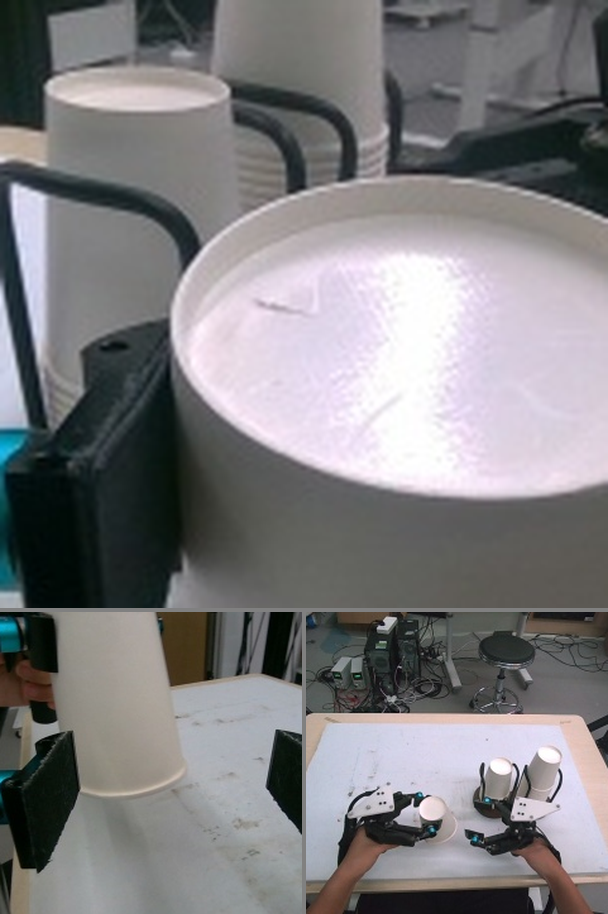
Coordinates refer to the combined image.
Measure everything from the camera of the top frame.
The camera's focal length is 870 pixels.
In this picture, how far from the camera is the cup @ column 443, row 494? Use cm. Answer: I'd say 7.0 cm.
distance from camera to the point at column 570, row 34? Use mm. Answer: 3337 mm or so.
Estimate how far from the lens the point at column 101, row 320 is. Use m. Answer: About 0.267 m from the camera.
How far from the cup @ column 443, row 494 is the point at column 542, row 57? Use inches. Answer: It comes to 140.1 in.
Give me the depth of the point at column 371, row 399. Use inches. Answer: About 3.4 in from the camera.
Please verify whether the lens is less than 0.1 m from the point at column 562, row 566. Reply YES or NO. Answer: YES
